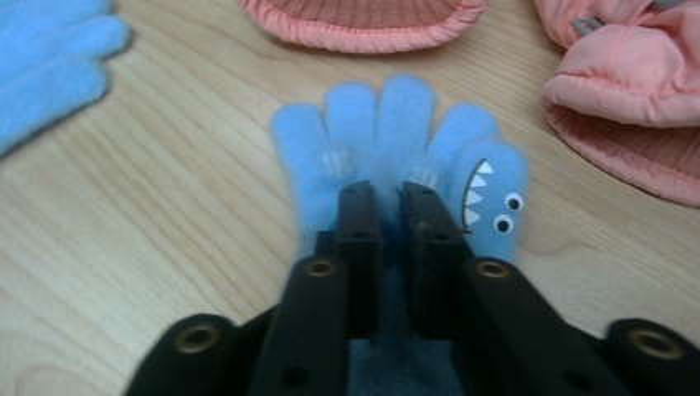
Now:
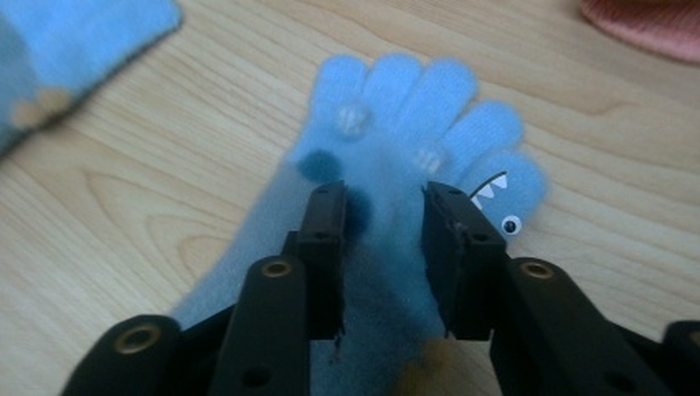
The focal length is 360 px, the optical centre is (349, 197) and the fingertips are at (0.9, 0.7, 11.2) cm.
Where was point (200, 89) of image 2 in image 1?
[109, 174]
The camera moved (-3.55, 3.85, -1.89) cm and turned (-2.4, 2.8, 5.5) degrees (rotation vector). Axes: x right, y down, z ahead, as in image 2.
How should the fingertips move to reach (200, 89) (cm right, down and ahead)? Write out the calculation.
In image 1: (109, 174)
Lens distortion: small
Corrected for the turn = (109, 174) rotated by (2.4, -2.8, -5.5) degrees = (80, 183)
Parallax in x = 80 - 200 = -120 px
Pixels from centre = 80 - 349 = -269 px
Depth = (focal length * move right - pixels from centre * move ahead) / parallax = (360 * (-3.55) - (-269) * (-1.89)) / (-120) = (-1278 - 508.41) / (-120) = -1786.41 / (-120) = 14.9 cm
Right of the camera = (x - centre x) * depth / focal length = (200 - 349) * 14.9 / 360 = -6.2 cm
Down from the camera = (y - centre y) * depth / focal length = (89 - 197) * 14.9 / 360 = -4.5 cm
From the fingertips = (right, down, depth) - fingertips = (-6.2, -4.5, 14.9) - (0.9, 0.7, 11.2) = (-7.1, -5.2, 3.7) cm
Between the fingers? no
